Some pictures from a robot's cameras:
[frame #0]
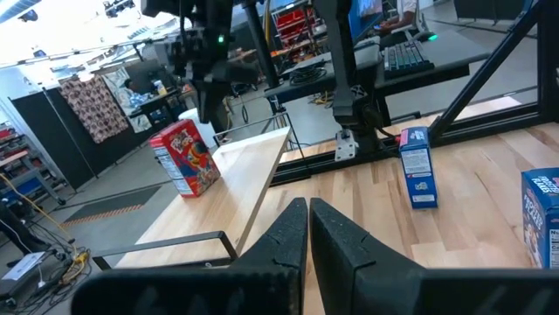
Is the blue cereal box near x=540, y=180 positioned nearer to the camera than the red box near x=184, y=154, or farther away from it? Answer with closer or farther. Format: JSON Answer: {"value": "closer"}
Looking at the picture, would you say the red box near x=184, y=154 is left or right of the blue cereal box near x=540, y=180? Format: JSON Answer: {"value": "left"}
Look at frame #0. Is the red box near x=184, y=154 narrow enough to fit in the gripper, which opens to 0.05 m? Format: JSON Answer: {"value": false}
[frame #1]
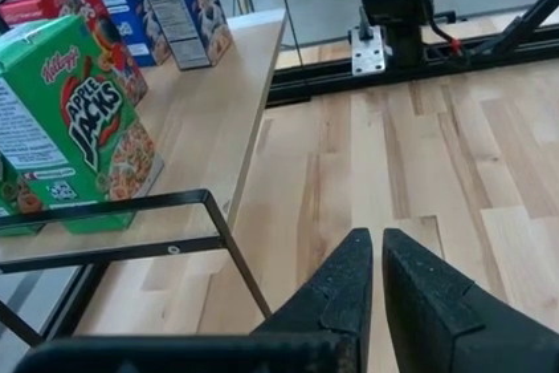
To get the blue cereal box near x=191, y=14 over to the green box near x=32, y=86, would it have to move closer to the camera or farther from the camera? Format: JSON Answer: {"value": "closer"}
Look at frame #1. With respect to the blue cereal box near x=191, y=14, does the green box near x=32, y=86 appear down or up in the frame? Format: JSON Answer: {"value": "down"}
